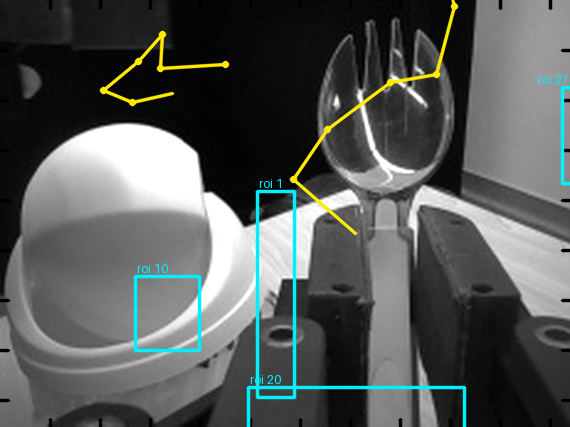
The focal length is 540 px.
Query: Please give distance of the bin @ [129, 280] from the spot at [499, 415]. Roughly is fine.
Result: 9 inches
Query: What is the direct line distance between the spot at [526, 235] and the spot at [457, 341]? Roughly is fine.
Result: 21 inches
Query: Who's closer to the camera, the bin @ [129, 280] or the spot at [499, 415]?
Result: the spot at [499, 415]
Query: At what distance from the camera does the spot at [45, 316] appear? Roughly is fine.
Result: 11 inches
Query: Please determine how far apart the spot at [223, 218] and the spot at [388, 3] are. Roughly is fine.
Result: 56 inches
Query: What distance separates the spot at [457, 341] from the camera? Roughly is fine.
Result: 3 inches
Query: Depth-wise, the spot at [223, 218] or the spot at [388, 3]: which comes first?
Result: the spot at [223, 218]
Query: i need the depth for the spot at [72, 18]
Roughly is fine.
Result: 9 inches
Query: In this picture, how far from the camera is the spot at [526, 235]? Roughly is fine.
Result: 22 inches
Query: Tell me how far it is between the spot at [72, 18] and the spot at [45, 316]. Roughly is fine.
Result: 6 inches
